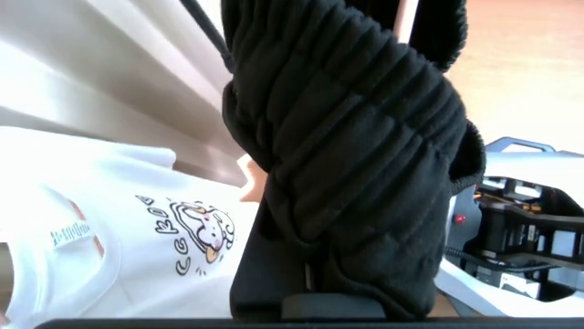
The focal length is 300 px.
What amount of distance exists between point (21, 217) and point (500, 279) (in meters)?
1.203

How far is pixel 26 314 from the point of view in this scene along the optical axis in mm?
265

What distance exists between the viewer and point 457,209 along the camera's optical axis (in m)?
0.952

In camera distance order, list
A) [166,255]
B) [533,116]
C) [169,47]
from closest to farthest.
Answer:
[166,255] < [169,47] < [533,116]

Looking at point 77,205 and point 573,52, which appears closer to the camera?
point 77,205

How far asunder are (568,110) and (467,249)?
0.687m

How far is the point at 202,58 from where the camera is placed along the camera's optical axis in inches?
34.31

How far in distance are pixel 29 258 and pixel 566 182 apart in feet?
4.063

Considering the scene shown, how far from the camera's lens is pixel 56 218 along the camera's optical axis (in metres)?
0.333

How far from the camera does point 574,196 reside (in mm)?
878

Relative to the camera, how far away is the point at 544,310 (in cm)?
84.5

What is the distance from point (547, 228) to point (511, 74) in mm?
678

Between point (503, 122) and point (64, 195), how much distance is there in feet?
4.610

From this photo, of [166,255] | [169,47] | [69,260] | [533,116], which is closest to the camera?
[69,260]

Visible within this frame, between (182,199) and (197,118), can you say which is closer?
(182,199)

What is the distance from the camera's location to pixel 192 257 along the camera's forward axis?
491mm

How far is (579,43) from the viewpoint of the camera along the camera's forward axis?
1.140 metres

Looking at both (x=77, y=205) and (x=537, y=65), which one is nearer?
(x=77, y=205)

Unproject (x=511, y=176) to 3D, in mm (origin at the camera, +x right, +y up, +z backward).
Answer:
(711, -38, -928)

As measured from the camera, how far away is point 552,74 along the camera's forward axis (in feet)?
3.765

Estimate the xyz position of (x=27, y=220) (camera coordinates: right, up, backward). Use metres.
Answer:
(-0.274, -0.059, -0.311)

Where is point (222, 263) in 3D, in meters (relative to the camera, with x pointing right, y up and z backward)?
(-0.126, -0.191, -0.574)

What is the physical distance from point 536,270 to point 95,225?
1151mm
